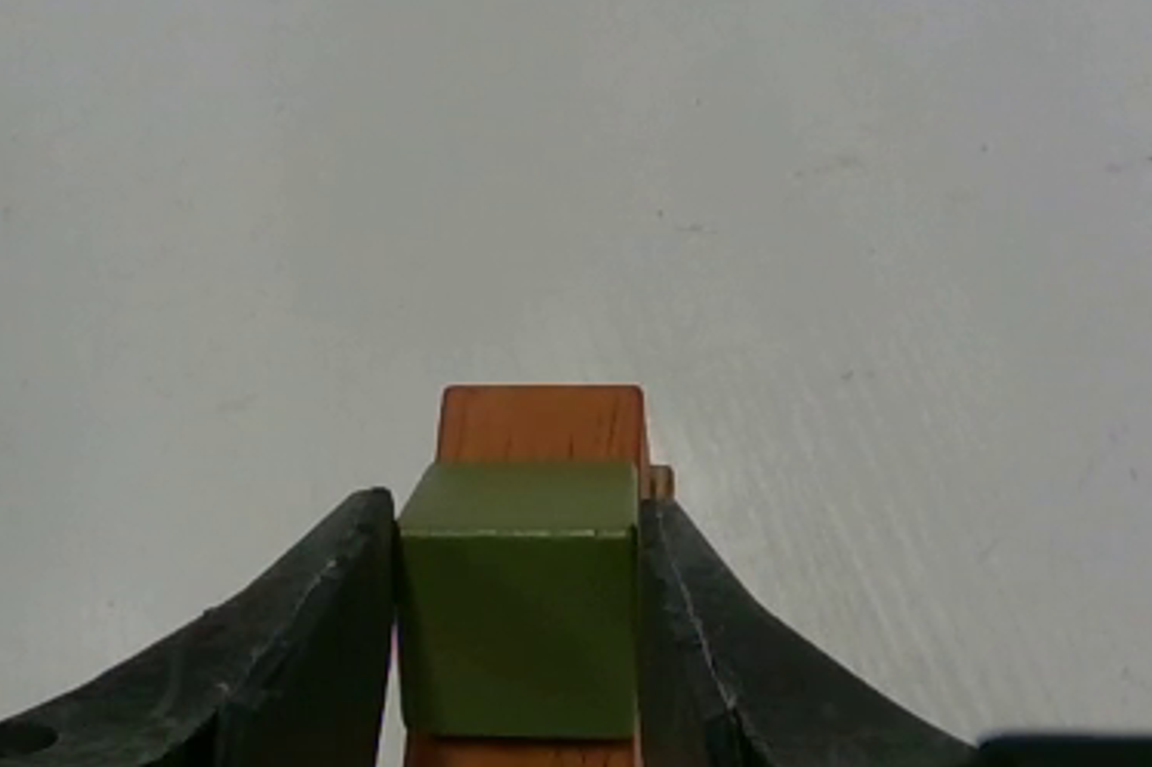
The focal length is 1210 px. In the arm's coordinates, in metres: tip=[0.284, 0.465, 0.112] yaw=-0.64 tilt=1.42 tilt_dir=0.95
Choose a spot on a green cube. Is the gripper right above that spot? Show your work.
Green cube: at (519, 623)
Going straight down, the gripper lands at: (512, 528)
Gap right in the picture ≈ 0.001 m
Gap up in the picture ≈ -0.011 m
Picture right, in the arm's axes = (cos(yaw), sin(yaw)) = (cos(-0.64), sin(-0.64)) = (0.802, -0.597)
Picture up, in the arm's axes = (-sin(yaw), cos(yaw)) = (0.597, 0.802)
Move = gap right × picture right + gap up × picture up = 0.001 × (0.802, -0.597) + (-0.011) × (0.597, 0.802) = (-0.006, -0.009) m
Target = tip + move = (0.284, 0.465) + (-0.006, -0.009) = (0.278, 0.456) m
Distance to move = √((-0.006)² + (-0.009)²) = 0.011 m
Lined up (within 0.02 m)? 0.011 < 0.02, so yes
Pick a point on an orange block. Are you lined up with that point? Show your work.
Orange block: at (540, 426)
Going straight down, the gripper lands at: (512, 528)
Gap right in the picture ≈ 0.002 m
Gap up in the picture ≈ 0.023 m
Picture right, in the arm's axes = (cos(yaw), sin(yaw)) = (cos(-0.64), sin(-0.64)) = (0.802, -0.597)
Picture up, in the arm's axes = (-sin(yaw), cos(yaw)) = (0.597, 0.802)
Move = gap right × picture right + gap up × picture up = 0.002 × (0.802, -0.597) + 0.023 × (0.597, 0.802) = (0.015, 0.017) m
Target = tip + move = (0.284, 0.465) + (0.015, 0.017) = (0.299, 0.482) m
Distance to move = √(0.015² + 0.017²) = 0.023 m
Lined up (within 0.02 m)? 0.023 ≥ 0.02, so no
